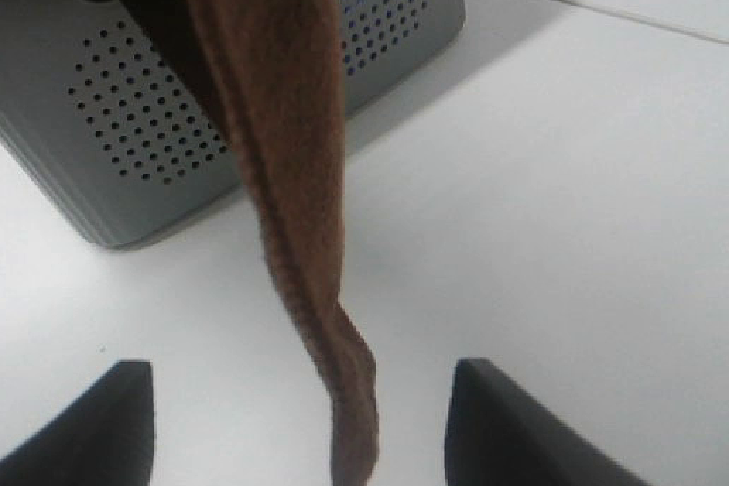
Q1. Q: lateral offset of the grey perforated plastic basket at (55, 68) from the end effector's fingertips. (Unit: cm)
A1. left: 11.4 centimeters

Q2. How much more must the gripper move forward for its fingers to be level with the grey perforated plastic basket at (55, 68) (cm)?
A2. 25.3 centimeters

